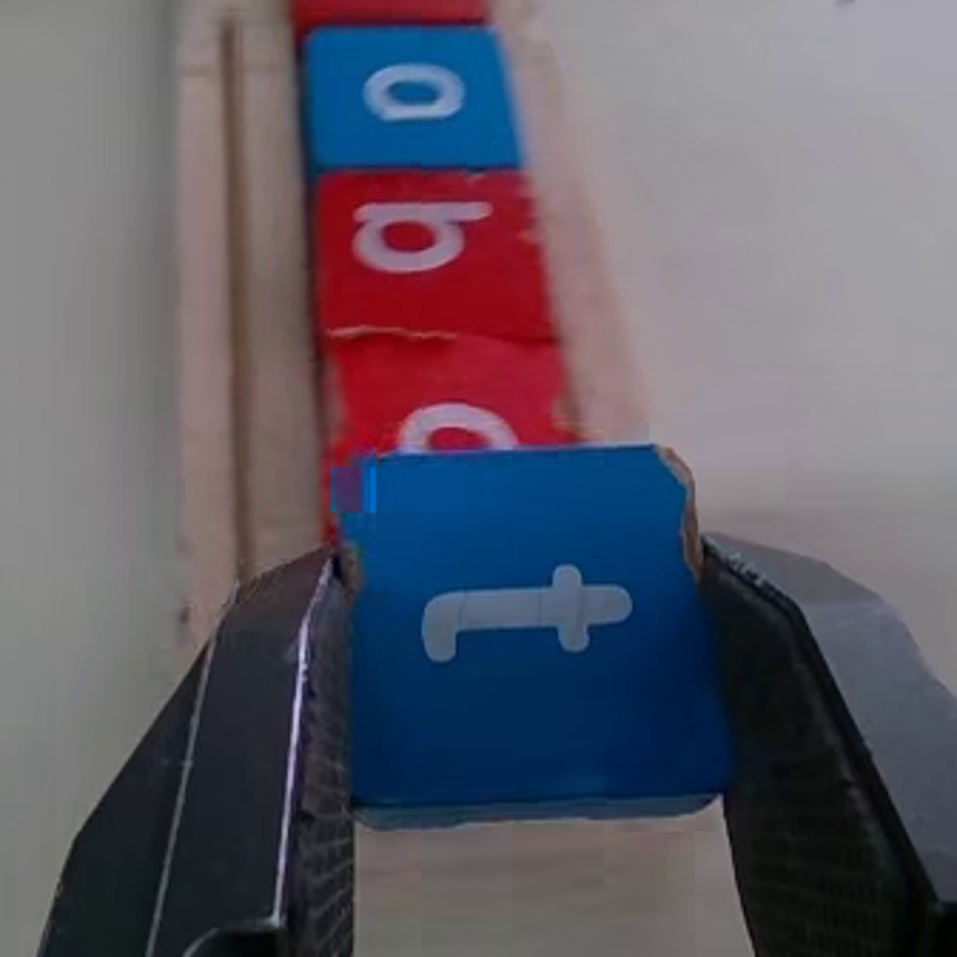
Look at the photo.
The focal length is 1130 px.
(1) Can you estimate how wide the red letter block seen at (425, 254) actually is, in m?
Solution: The red letter block seen at (425, 254): about 0.031 metres.
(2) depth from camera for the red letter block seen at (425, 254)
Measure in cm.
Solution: Maybe 15.6 centimetres.
